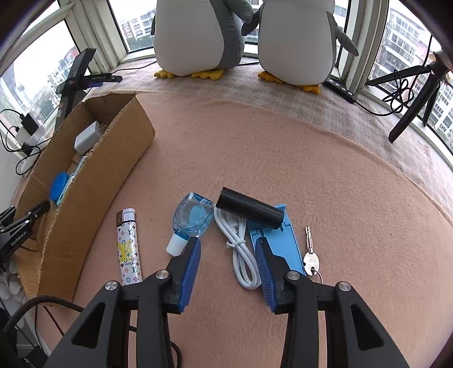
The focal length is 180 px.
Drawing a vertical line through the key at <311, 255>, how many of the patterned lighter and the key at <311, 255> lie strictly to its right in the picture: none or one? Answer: None
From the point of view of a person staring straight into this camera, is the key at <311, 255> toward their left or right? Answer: Left
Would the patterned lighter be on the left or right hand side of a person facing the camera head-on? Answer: Right
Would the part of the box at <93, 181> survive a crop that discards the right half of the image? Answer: Yes
